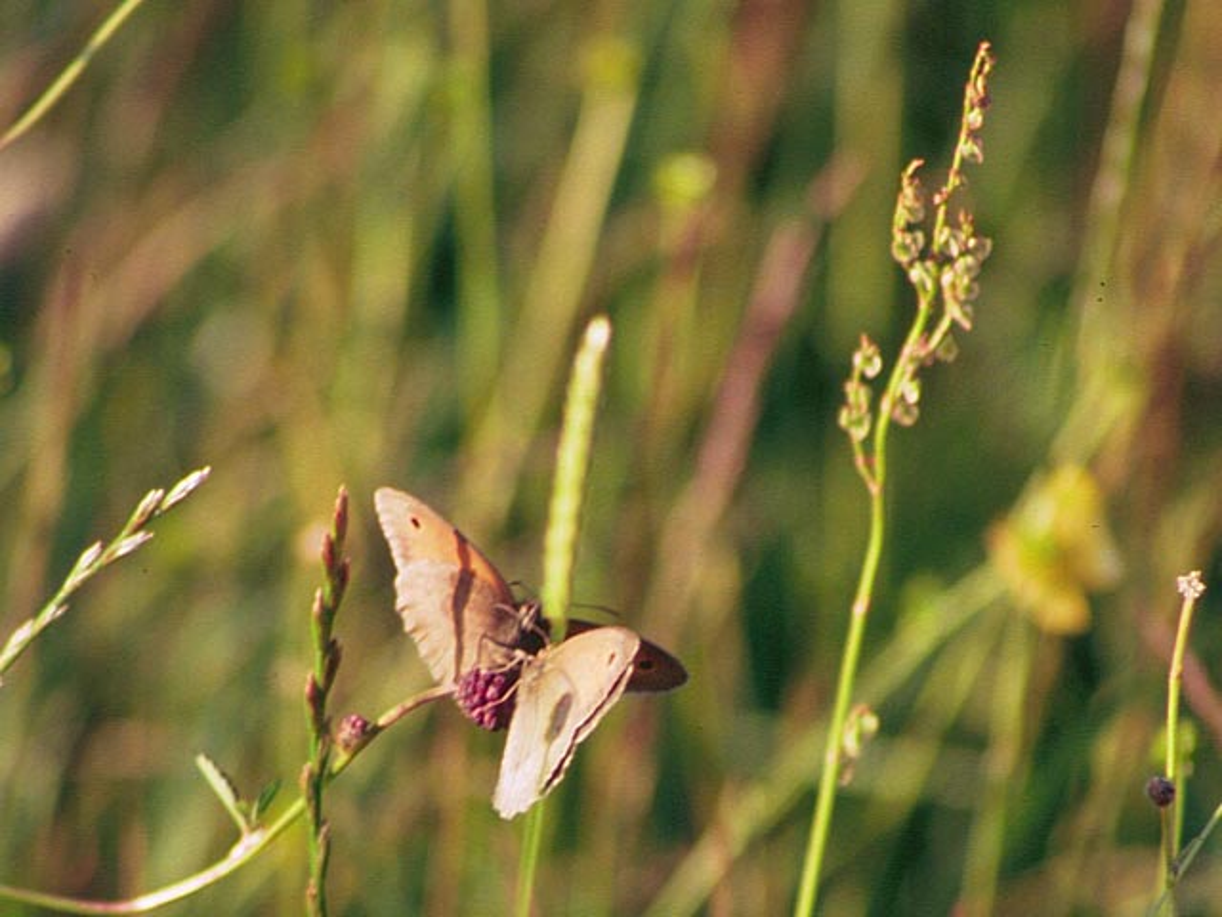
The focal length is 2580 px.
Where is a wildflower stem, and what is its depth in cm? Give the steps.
Pixel: (894, 402)
Edge pixels: (795, 914), (986, 42)
Size in pixels = sqrt((986 - 795)**2 + (914 - 42)**2) = 893 px
Real size ~ 10.3 cm
Distance = focal length * real size / size in pixels = 2580 * 10.3 / 893 = 29.8 cm
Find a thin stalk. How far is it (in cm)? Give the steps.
Pixel: (1175, 763)
Edge pixels: (1171, 912), (1186, 575)
Size in pixels = sqrt((1186 - 1171)**2 + (912 - 575)**2) = 337 px
Real size ~ 3.7 cm
Distance = focal length * real size / size in pixels = 2580 * 3.7 / 337 = 28.3 cm
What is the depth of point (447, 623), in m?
0.304
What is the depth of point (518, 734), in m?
0.299
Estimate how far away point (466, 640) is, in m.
0.304
